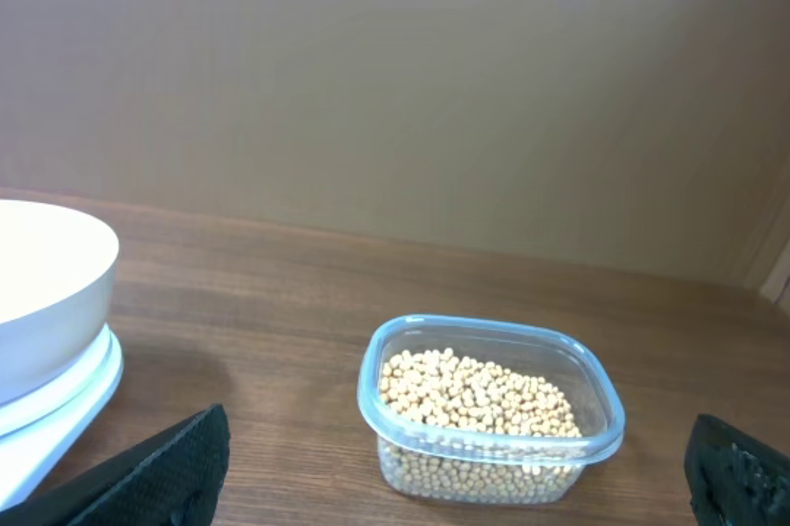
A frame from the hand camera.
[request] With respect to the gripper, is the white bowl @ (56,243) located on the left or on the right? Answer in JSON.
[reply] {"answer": "left"}
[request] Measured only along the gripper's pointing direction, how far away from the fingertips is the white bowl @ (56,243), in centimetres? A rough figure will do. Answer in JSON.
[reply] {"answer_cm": 23}
